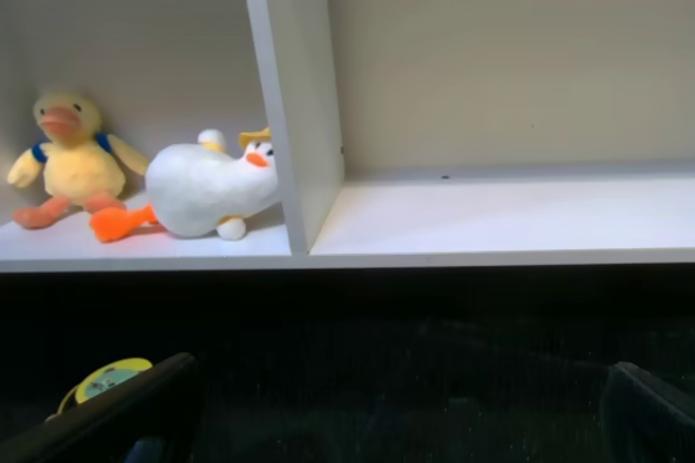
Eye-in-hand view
Q1. How far the fingers are from the yellow duck plush seen at (x=84, y=172) (mm)? Leave out the unit.
A1. 444

Q2. If we only count the gripper's forward direction, how far is the white divider seen at (x=290, y=21) from the fingertips (mm)? Leave out the unit.
A2. 262

Q3. Give the lateral move that would center the gripper on the white divider seen at (x=290, y=21). Give it in mm.
A3. 99 left

Q4. Fingertips to the white duck plush seen at (x=213, y=188): how far (mm)? Leave out the unit.
A4. 279

